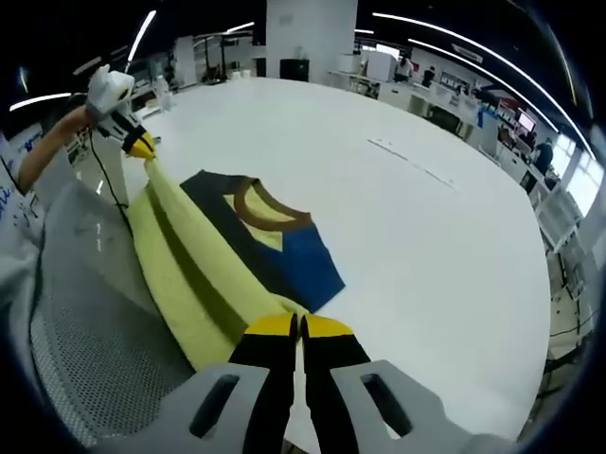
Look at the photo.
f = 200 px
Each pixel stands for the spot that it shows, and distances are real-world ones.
> What is the direct line distance between pixel x=163, y=267 and pixel x=313, y=337?
22.3 centimeters
> distance from camera to pixel x=417, y=260?
25.1 centimeters
> Does pixel x=313, y=337 sit beyond the 5 centimeters mark from the camera? Return a boolean.
true
> Depth check: which is nearer the camera, pixel x=163, y=267 or pixel x=329, y=77?
pixel x=163, y=267
> Find the distance between pixel x=349, y=136 and the camera.
50.2 centimeters
> how far pixel x=329, y=77 from pixel x=349, y=136
258.3 centimeters
> How far away does pixel x=256, y=244 sit from the point where this was shot?
25.9 centimeters
> What's the depth of pixel x=285, y=94 in this frame?
83.0 centimeters
